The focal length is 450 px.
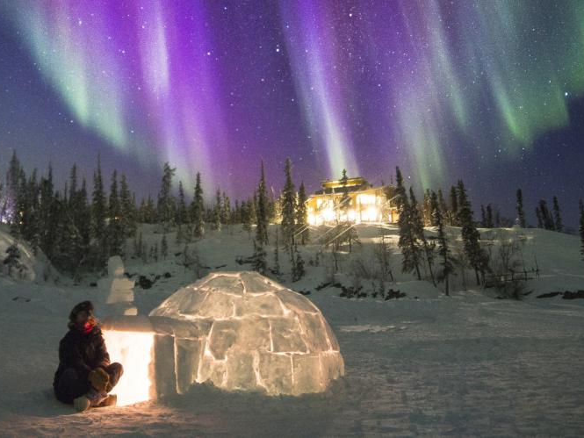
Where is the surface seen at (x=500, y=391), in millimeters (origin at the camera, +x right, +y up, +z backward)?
(3308, -2842, -8004)

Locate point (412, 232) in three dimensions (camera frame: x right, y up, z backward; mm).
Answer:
(13611, -1575, -56288)

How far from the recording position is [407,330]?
1898cm

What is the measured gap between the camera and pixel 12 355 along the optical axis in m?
9.84

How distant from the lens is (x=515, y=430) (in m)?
5.74

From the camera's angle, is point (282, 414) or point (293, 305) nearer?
point (282, 414)

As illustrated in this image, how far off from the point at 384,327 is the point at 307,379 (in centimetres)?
1302

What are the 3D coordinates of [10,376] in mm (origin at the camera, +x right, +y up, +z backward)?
(-5348, -2999, -7845)

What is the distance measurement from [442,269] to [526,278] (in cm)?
863

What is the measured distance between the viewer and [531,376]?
31.0 feet

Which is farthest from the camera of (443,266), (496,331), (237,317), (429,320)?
(443,266)

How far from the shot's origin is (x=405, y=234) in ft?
183

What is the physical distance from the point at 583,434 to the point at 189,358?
16.9 feet

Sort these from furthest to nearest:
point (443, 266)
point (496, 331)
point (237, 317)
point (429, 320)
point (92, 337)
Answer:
point (443, 266), point (429, 320), point (496, 331), point (237, 317), point (92, 337)

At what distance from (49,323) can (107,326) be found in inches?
491

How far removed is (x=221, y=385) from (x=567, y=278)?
149ft

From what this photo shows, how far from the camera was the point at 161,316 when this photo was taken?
7550 millimetres

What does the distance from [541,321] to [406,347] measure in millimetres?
11406

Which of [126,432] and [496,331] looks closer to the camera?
[126,432]

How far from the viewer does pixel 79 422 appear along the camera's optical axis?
508 cm

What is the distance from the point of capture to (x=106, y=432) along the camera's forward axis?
479 cm

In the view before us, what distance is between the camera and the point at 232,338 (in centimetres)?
775

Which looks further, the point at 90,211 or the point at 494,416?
the point at 90,211
